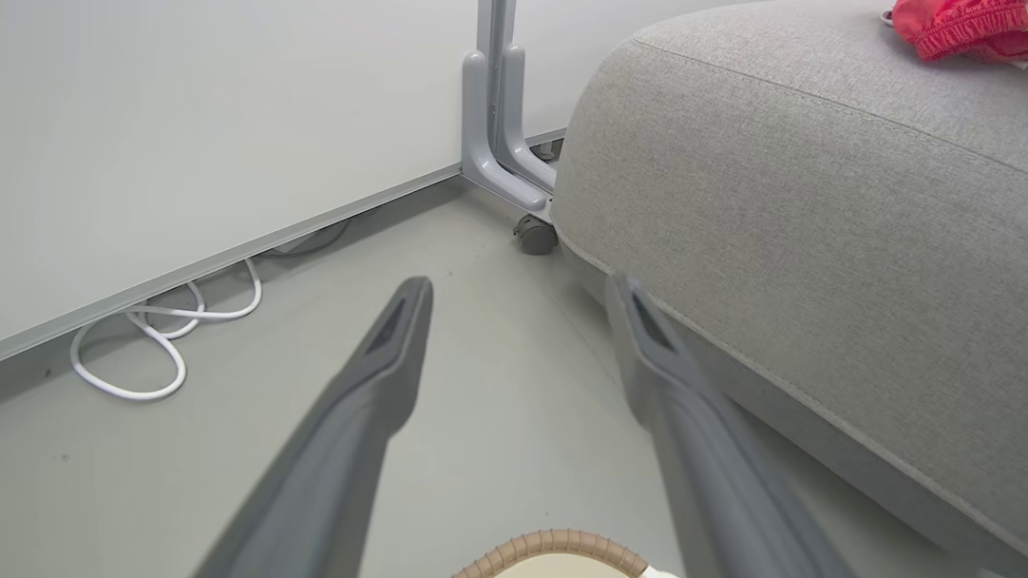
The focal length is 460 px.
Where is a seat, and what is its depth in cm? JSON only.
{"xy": [828, 214], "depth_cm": 31.5}
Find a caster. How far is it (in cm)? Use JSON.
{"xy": [537, 236], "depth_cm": 68.2}
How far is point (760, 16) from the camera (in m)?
0.412
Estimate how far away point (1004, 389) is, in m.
0.271
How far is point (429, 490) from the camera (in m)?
0.414
